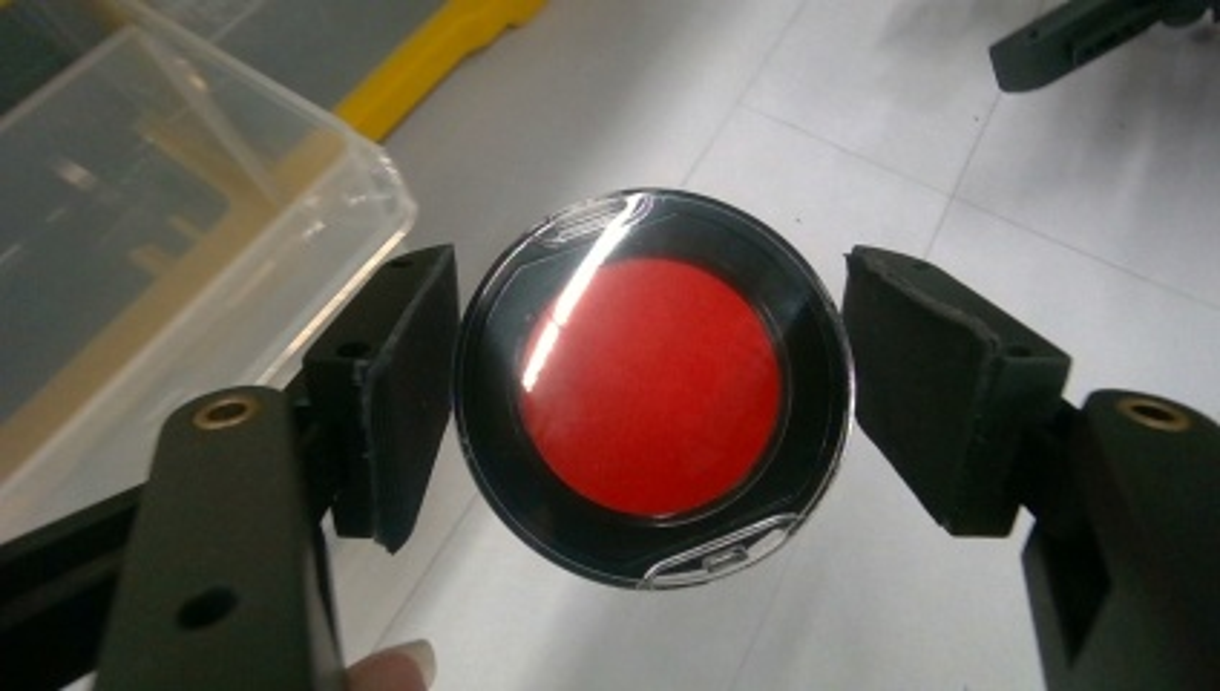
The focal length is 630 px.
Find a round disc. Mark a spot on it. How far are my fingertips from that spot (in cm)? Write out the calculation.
Where the fingertips would meet: pixel (637, 318), depth ≈ 10.8 cm
Round disc: pixel (651, 390), depth ≈ 8.9 cm
Ahead = object depth - fingertip depth = 8.9 - 10.8 = -1.9 cm
Right of the fingertips ≈ 0.1 cm
Down from the fingertips ≈ 1.1 cm
Total distance = sqrt(ahead^2 + right^2 + down^2) = sqrt((-1.9)^2 + 0.1^2 + 1.1^2) = 2.2 cm
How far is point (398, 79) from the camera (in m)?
0.236
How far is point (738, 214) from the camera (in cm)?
9.3
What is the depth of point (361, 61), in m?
0.230
